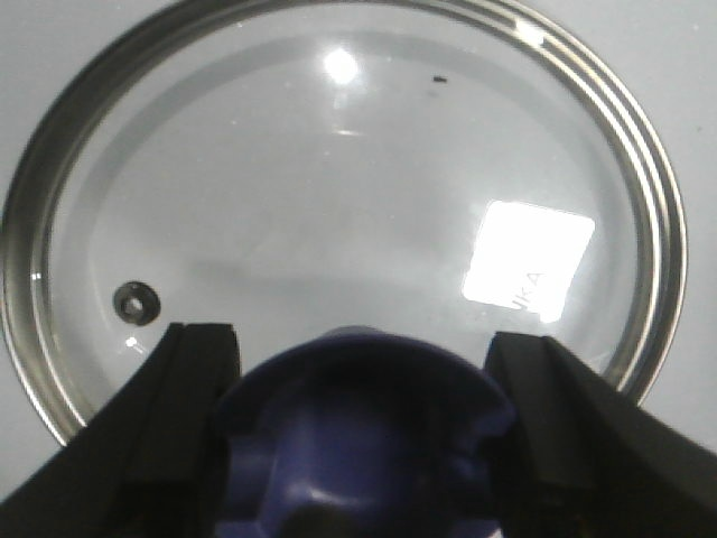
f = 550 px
1. Camera-to-spot at pixel (46, 176) range in cm? A rough figure will do.
It's about 14 cm away.
2. What's the depth to the spot at pixel (457, 294) in cm? A rough figure will do.
Around 17 cm.
3. Which has the larger distance to the camera, the spot at pixel (193, 210) or the spot at pixel (580, 513)?
The spot at pixel (193, 210) sits farther back.
4. Depth of the spot at pixel (436, 196) from the viewer in cm? A rough figure will do.
It's about 16 cm away.
5. The spot at pixel (76, 454): more than 10 cm from the lens or not?
No
